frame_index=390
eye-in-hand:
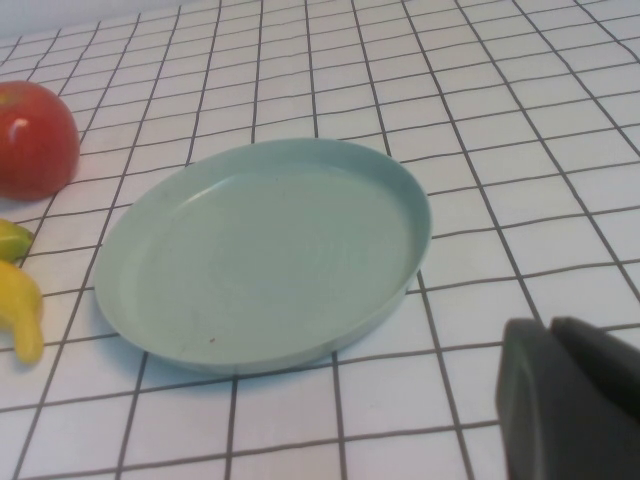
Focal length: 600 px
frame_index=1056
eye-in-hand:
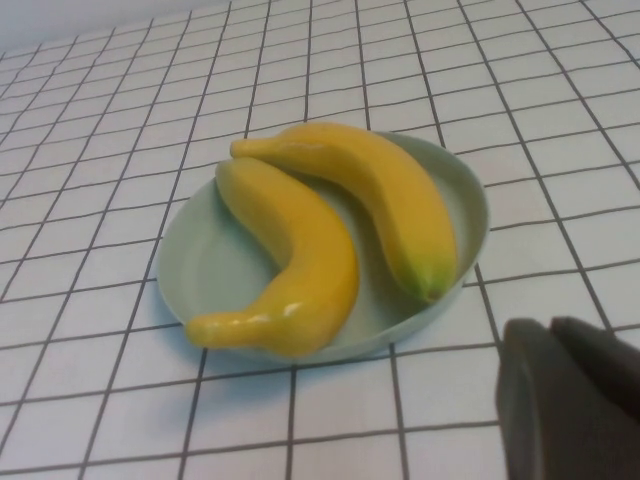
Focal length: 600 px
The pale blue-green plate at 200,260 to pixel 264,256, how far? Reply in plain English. It comes to 43 mm.
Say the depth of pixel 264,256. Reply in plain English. Somewhere near 377 mm.
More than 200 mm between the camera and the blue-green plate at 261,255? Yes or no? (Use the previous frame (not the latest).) Yes.
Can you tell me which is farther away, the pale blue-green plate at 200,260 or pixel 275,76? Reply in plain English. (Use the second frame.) Looks like pixel 275,76.
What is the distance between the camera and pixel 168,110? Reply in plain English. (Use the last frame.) 566 mm.
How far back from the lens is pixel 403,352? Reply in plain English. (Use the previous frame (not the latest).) The camera is 305 mm from pixel 403,352.
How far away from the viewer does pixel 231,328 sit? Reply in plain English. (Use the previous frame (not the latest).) About 331 mm.
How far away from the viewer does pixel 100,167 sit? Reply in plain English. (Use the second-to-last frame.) Roughly 484 mm from the viewpoint.
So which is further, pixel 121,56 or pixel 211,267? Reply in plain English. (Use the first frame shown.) pixel 121,56
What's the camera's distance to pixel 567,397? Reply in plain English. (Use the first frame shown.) Roughly 87 mm.
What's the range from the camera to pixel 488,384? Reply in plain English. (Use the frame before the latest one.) It's roughly 280 mm from the lens.
